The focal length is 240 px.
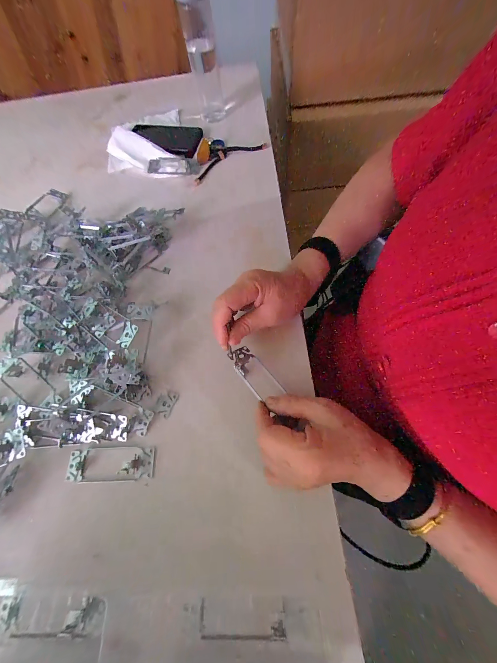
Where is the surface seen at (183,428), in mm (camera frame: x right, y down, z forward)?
(-80, 119, 297)

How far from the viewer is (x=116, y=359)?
0.304 meters

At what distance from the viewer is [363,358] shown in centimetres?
29.4

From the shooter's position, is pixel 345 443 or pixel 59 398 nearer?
pixel 345 443

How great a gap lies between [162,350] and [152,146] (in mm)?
427

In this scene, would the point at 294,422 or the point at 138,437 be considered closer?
the point at 294,422

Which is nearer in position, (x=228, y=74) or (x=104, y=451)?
(x=104, y=451)

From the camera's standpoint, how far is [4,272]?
1.317 ft

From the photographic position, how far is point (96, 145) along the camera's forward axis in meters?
0.608

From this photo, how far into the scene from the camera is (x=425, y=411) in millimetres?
245

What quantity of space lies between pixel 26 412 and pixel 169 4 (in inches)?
25.98

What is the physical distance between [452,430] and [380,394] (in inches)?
2.61

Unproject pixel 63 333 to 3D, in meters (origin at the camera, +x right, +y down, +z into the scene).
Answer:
(-0.246, 0.003, 0.321)

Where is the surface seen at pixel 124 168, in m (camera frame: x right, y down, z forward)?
(-0.250, -0.326, 0.484)

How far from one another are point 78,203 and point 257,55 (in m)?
0.536

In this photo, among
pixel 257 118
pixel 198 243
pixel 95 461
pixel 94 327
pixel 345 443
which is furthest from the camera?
pixel 257 118

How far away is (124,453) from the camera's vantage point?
0.956ft

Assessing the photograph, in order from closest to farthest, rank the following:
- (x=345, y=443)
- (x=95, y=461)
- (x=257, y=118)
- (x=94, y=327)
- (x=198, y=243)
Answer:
(x=345, y=443) < (x=95, y=461) < (x=94, y=327) < (x=198, y=243) < (x=257, y=118)

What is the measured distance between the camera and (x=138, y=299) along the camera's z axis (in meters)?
0.369

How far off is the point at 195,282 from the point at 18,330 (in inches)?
10.80

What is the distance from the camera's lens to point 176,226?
1.352 feet

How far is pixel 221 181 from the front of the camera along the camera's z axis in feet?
1.504

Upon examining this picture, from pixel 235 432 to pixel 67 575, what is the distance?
20.3 centimetres
